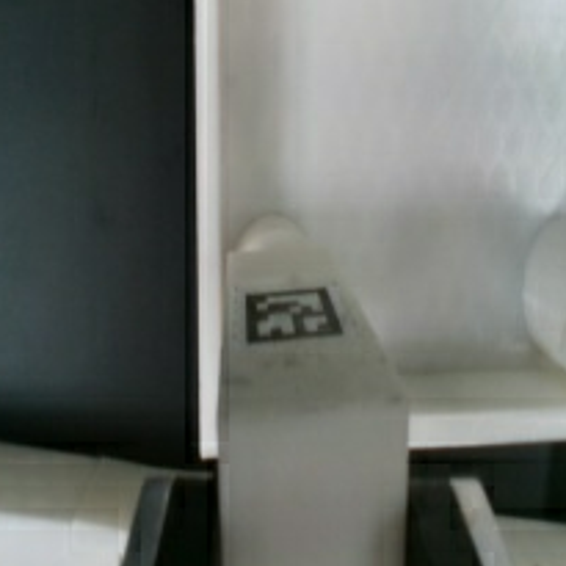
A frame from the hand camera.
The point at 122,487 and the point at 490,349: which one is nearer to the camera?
point at 122,487
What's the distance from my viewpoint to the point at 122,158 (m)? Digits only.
0.155
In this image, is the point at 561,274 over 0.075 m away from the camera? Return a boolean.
True
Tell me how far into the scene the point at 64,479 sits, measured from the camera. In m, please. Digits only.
0.149
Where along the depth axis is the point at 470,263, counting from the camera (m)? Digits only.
0.170
